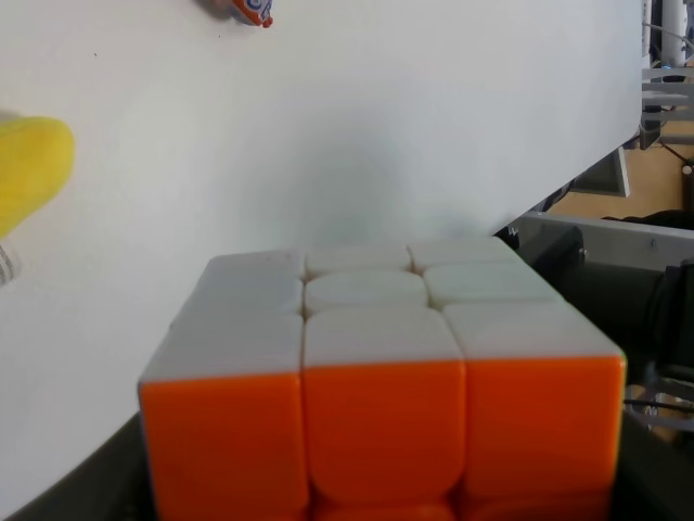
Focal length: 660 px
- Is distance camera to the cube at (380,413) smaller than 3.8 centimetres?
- No.
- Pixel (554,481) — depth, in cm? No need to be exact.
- It's about 8 centimetres away.
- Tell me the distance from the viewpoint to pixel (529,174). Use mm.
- Estimated at 614 millimetres.
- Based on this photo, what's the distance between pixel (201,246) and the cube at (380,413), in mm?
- Roughly 314 millimetres in a straight line.
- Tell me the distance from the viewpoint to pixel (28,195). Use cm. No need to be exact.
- The depth is 27 centimetres.
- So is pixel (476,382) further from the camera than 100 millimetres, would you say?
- No.
